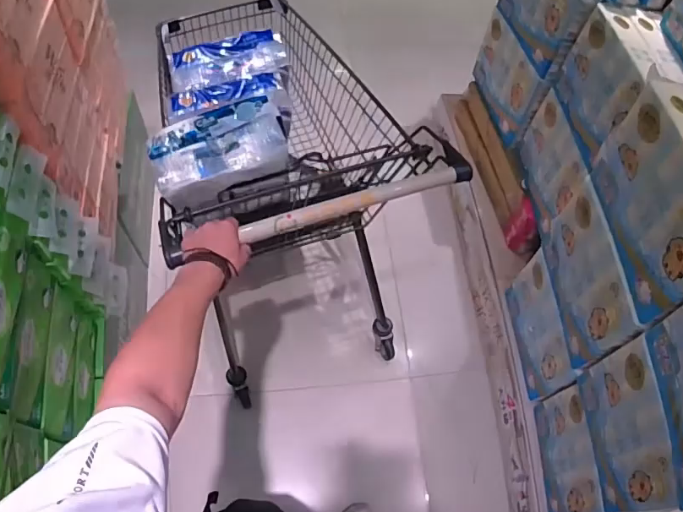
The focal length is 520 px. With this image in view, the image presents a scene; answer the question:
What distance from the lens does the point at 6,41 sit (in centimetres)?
67.6

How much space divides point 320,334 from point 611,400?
95.8 cm

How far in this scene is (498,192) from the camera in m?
1.64

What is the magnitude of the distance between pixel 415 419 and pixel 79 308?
1.05 meters

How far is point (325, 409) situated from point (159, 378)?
1.21m

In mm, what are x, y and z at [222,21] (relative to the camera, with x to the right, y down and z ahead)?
(-312, -637, 1277)

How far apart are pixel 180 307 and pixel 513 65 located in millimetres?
1288

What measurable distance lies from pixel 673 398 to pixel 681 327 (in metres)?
0.13

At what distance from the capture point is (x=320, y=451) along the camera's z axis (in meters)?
1.51

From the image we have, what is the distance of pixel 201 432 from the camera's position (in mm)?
1491

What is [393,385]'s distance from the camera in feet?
5.34

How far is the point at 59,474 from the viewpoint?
0.29 meters

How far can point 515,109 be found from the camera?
147.9cm

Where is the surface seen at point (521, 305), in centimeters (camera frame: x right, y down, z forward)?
(51.7, 13.7, 143.3)

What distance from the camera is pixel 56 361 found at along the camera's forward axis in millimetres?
935

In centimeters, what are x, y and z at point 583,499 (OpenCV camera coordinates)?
(61.3, 59.5, 109.2)

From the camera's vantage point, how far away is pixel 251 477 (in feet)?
4.79
